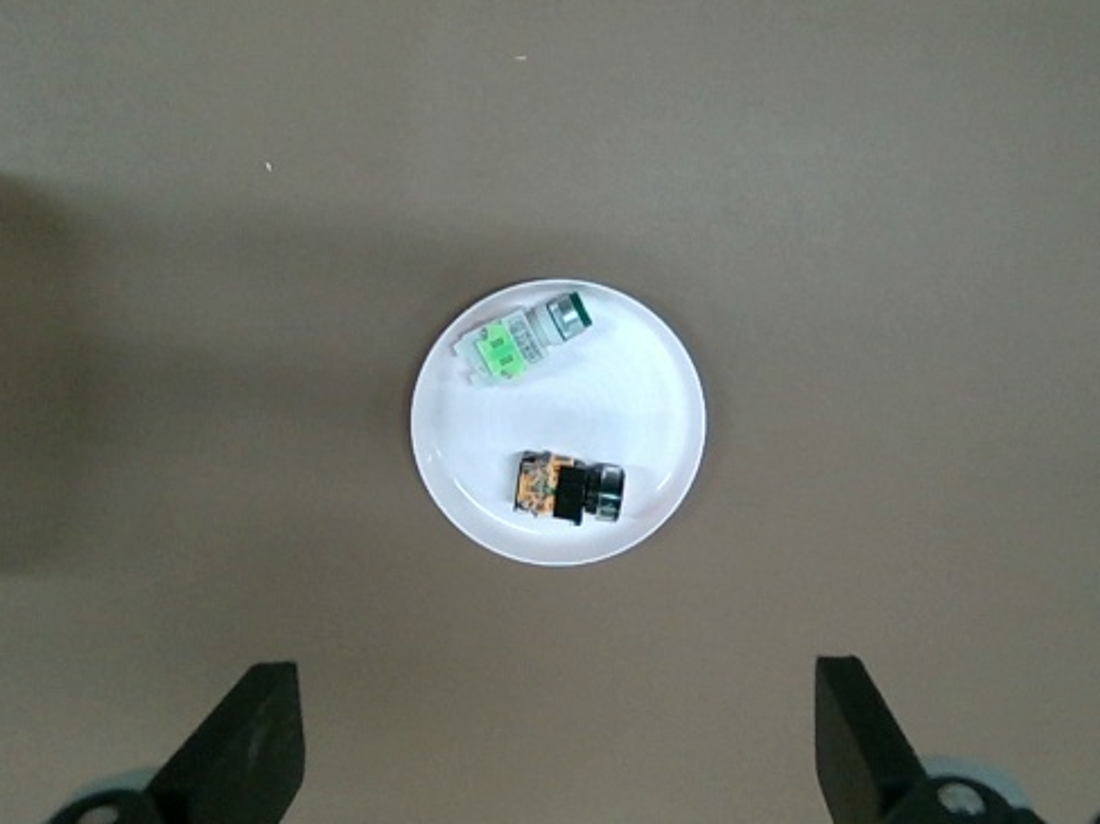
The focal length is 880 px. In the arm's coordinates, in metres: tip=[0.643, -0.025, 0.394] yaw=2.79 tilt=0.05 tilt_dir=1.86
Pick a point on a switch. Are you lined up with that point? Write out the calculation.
Switch: at (568, 488)
Going straight down, the gripper lands at: (574, 356)
Gap right in the image ≈ -0.006 m
Gap up in the image ≈ -0.080 m
Image right, in the arm's axes = (cos(yaw), sin(yaw)) = (cos(2.79), sin(2.79)) = (-0.939, 0.344)
Image up, in the arm's axes = (-sin(yaw), cos(yaw)) = (-0.344, -0.939)
Move = gap right × image right + gap up × image up = -0.006 × (-0.939, 0.344) + (-0.080) × (-0.344, -0.939) = (0.033, 0.073) m
New position = tip + move = (0.643, -0.025) + (0.033, 0.073) = (0.676, 0.048) m
Length of the move = √(0.033² + 0.073²) = 0.080 m
Lined up (within 0.02 m)? 0.080 ≥ 0.02, so no
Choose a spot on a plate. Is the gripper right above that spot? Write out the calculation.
Plate: at (633, 389)
Going straight down, the gripper lands at: (574, 356)
Gap right in the image ≈ 0.037 m
Gap up in the image ≈ -0.022 m
Image right, in the arm's axes = (cos(yaw), sin(yaw)) = (cos(2.79), sin(2.79)) = (-0.939, 0.344)
Image up, in the arm's axes = (-sin(yaw), cos(yaw)) = (-0.344, -0.939)
Move = gap right × image right + gap up × image up = 0.037 × (-0.939, 0.344) + (-0.022) × (-0.344, -0.939) = (-0.027, 0.033) m
New position = tip + move = (0.643, -0.025) + (-0.027, 0.033) = (0.616, 0.008) m
Length of the move = √((-0.027)² + 0.033²) = 0.043 m
Lined up (within 0.02 m)? 0.043 ≥ 0.02, so no
